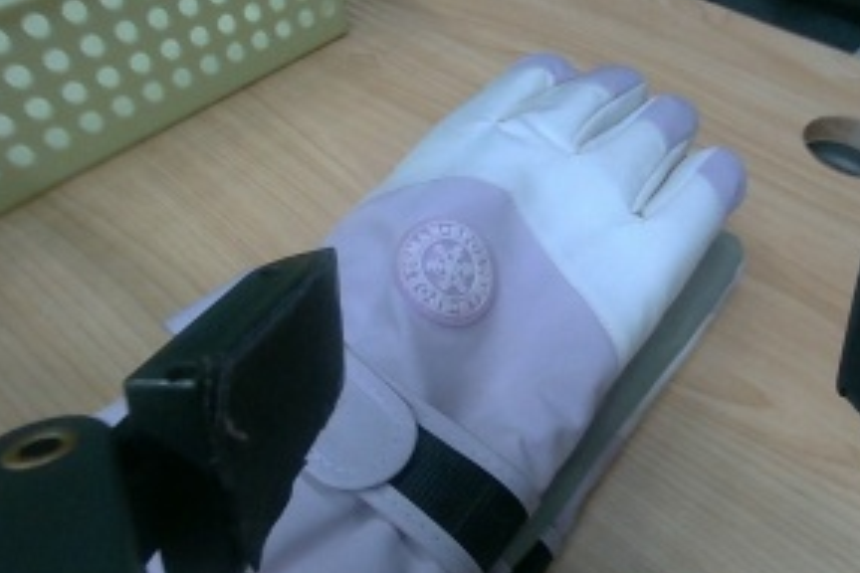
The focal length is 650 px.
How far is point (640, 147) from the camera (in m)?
0.216
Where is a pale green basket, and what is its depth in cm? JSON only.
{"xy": [94, 13], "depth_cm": 26.1}
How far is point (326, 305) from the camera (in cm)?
8.8
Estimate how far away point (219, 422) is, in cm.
6.3
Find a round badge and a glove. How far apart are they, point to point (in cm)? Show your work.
Round badge: pixel (443, 258), depth ~ 17.2 cm
Glove: pixel (521, 246), depth ~ 18.6 cm
Offset in the image plane ~ 2.1 cm
Depth offset = 18.6 - 17.2 = 1.4 cm
Distance = sqrt(offset in the image plane**2 + depth offset**2) = sqrt(2.1**2 + 1.4**2) = 2.5 cm
